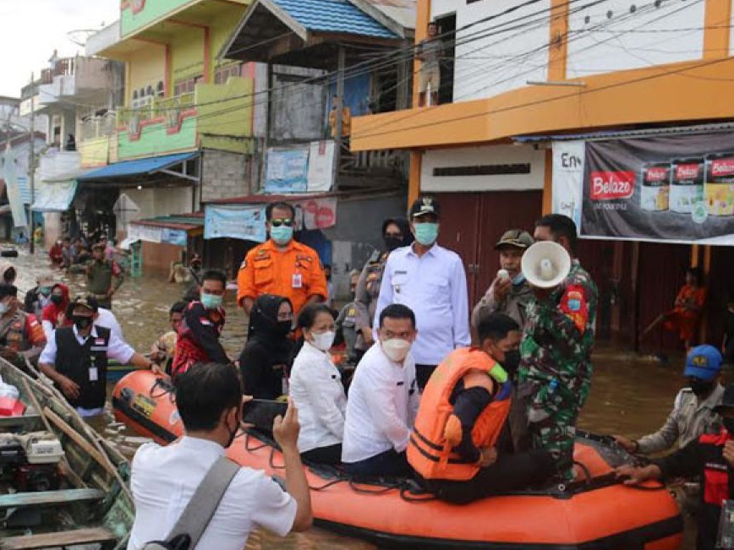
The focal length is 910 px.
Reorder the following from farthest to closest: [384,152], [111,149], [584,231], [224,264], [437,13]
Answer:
[111,149], [224,264], [384,152], [437,13], [584,231]

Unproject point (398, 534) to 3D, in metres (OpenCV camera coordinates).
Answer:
(0.21, 1.77, 6.26)

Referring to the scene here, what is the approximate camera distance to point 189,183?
28.5 meters

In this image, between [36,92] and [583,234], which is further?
[36,92]

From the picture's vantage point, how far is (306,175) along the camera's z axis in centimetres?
2201

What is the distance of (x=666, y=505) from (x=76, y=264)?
26.9m

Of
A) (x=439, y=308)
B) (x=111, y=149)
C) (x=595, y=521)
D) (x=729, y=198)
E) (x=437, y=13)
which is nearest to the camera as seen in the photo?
(x=595, y=521)

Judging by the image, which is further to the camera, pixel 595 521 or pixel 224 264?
pixel 224 264

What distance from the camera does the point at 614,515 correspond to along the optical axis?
6007 millimetres

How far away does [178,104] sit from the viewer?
29.8 metres

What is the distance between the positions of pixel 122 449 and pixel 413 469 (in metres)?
4.06

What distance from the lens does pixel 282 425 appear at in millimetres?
3281

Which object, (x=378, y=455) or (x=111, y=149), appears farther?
(x=111, y=149)

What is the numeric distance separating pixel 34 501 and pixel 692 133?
9.55 metres

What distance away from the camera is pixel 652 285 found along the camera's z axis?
16092 mm

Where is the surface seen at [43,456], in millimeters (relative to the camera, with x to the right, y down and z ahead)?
(-2288, 1288, 6332)

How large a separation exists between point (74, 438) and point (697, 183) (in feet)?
28.5

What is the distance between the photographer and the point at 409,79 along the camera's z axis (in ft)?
67.8

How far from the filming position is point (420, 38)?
736 inches

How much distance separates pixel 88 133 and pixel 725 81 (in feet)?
95.0

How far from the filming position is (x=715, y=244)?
1244 cm

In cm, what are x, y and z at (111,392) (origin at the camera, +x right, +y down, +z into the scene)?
(-336, 154, 1179)

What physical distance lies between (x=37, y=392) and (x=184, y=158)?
18883mm
